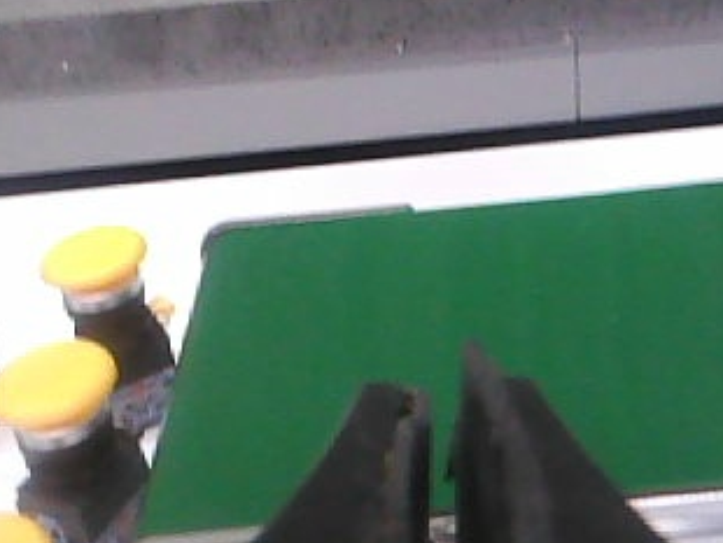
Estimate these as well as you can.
### Is the camera closer to point <712, 234> than to point <36, 168>? True or false?
true

### What's the distance to point <521, 390> from the camera position? Use m.
0.114

### how about point <490, 33>, is it farther than 0.2 m from the camera
True or false?
true

### So how far away from us is point <173, 78> in this picture? Use m.
0.587

### Point <355, 199> and point <271, 478>: which is further from the camera?
point <355, 199>

### What's the length of the vector from point <712, 234> to point <490, 33>? Use m.
0.214

